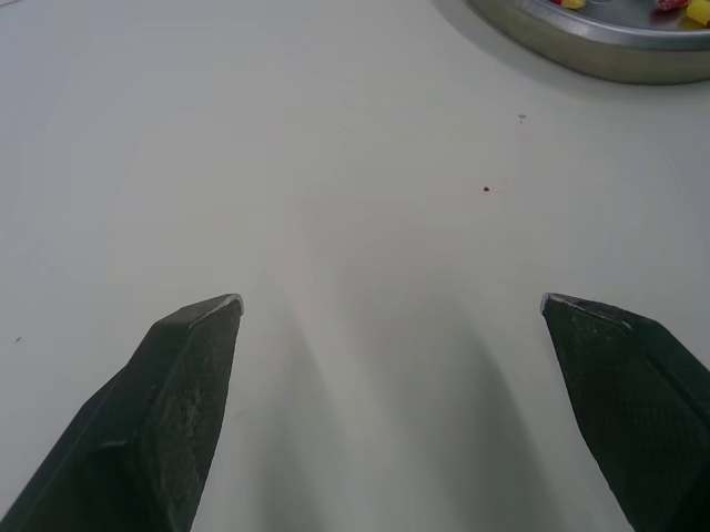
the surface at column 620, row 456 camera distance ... 7.3 cm
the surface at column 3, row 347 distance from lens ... 13.0 cm
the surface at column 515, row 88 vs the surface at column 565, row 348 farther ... the surface at column 515, row 88
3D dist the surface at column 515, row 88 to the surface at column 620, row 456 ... 14.2 cm
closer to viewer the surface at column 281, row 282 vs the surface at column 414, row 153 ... the surface at column 281, row 282
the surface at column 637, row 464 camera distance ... 6.9 cm
